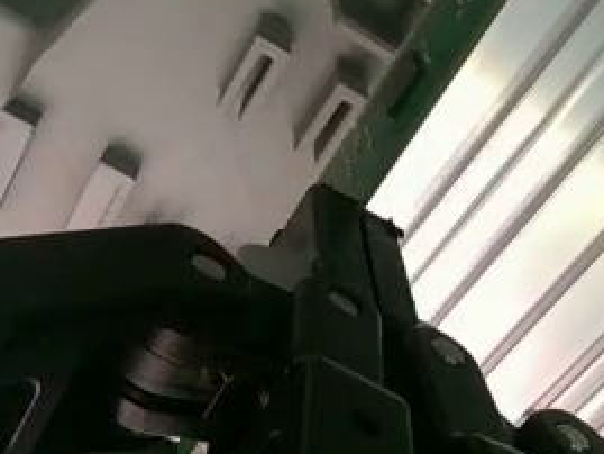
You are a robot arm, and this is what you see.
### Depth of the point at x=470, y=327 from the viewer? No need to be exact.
44 centimetres

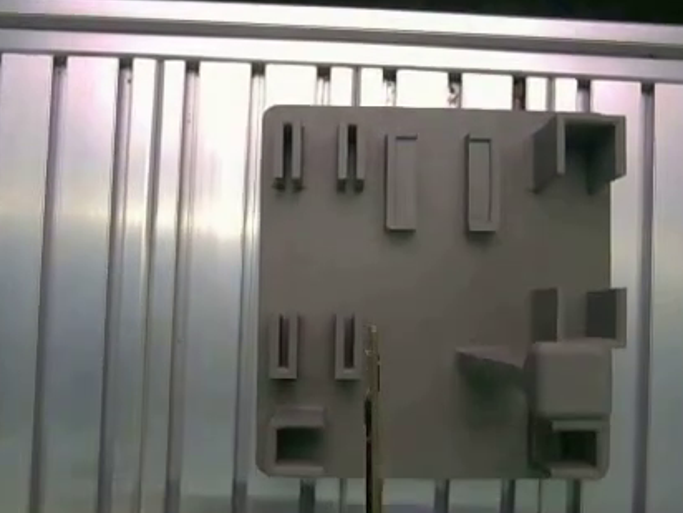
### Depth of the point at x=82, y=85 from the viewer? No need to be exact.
40 centimetres

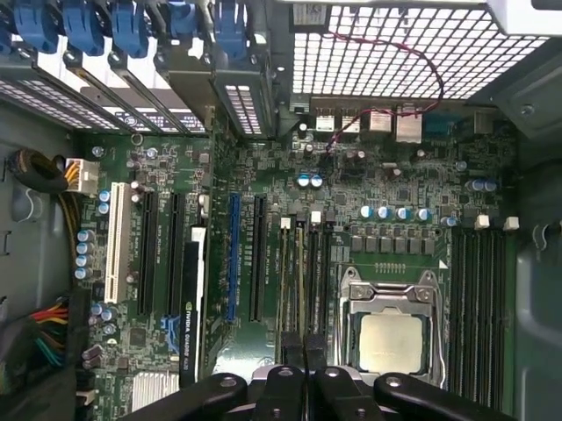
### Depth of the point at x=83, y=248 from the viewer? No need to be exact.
25 centimetres

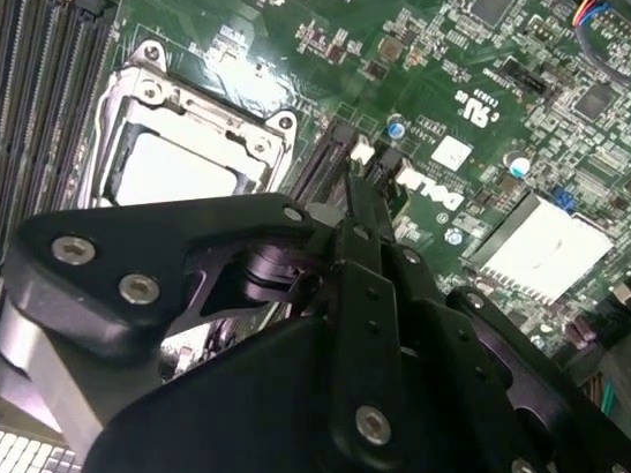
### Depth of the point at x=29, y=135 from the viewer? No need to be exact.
19 centimetres

